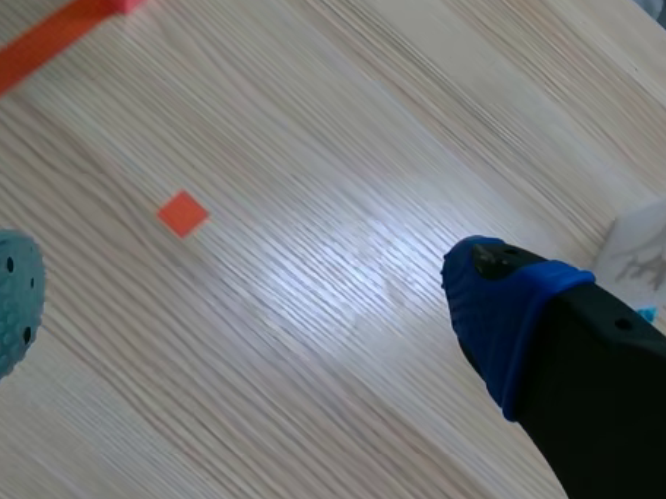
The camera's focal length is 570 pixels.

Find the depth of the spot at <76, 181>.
27 centimetres
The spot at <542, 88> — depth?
41 centimetres
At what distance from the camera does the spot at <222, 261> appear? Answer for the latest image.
29 centimetres
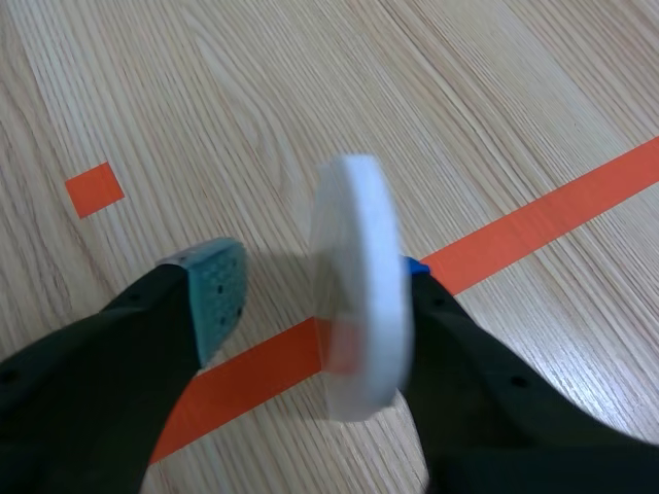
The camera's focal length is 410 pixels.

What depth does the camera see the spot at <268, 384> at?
15 centimetres
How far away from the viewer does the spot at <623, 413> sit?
16 centimetres
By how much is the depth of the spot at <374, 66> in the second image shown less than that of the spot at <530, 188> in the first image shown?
17 centimetres
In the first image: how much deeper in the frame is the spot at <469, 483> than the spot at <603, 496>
22 centimetres
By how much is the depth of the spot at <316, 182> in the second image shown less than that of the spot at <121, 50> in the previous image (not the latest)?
12 centimetres
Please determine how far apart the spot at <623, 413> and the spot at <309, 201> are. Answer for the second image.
15 centimetres
